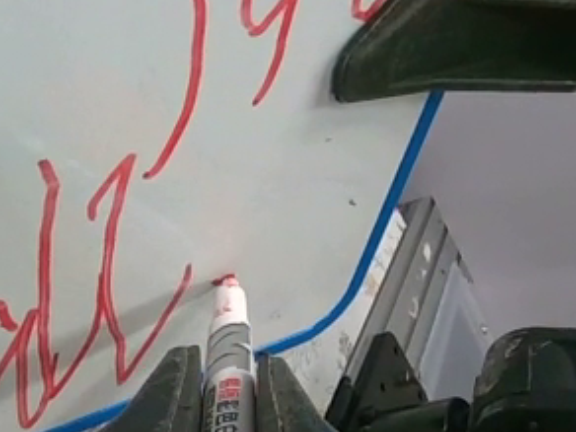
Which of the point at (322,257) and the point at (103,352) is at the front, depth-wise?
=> The point at (103,352)
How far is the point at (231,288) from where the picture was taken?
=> 19.3cm
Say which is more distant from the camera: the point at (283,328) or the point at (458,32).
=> The point at (283,328)
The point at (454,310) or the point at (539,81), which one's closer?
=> The point at (539,81)
